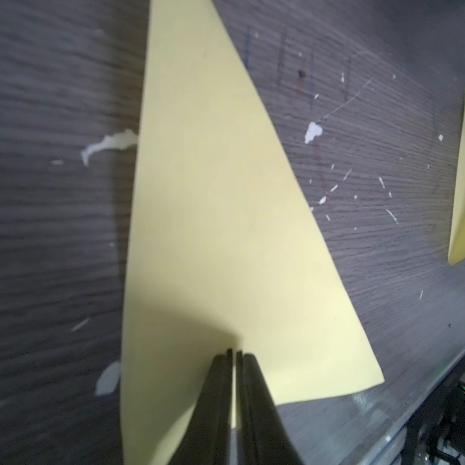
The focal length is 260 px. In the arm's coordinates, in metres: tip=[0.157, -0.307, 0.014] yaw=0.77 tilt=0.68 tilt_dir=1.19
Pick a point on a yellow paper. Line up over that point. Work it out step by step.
Yellow paper: at (234, 279)
Where the gripper would land: (224, 370)
Gap right in the image ≈ 0.004 m
Gap up in the image ≈ 0.033 m
Image right, in the arm's axes = (cos(yaw), sin(yaw)) = (cos(0.77), sin(0.77)) = (0.718, 0.696)
Image up, in the arm's axes = (-sin(yaw), cos(yaw)) = (-0.696, 0.718)
Move = gap right × image right + gap up × image up = 0.004 × (0.718, 0.696) + 0.033 × (-0.696, 0.718) = (-0.020, 0.026) m
Target = tip + move = (0.157, -0.307) + (-0.020, 0.026) = (0.137, -0.281) m
Distance to move = √((-0.020)² + 0.026²) = 0.033 m
Lined up before moving (within 0.02 m)? 0.033 ≥ 0.02, so no
